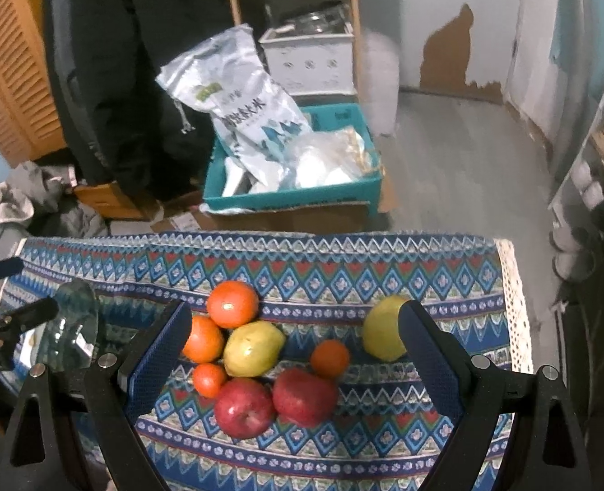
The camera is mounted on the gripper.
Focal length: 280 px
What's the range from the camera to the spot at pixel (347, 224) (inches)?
23.2
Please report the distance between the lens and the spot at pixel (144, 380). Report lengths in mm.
70
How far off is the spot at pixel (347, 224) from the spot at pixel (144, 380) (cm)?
54.5
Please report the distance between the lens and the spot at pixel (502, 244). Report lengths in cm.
34.6
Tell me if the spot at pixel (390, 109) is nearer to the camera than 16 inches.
nope
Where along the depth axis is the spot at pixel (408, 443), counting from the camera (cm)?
25.4
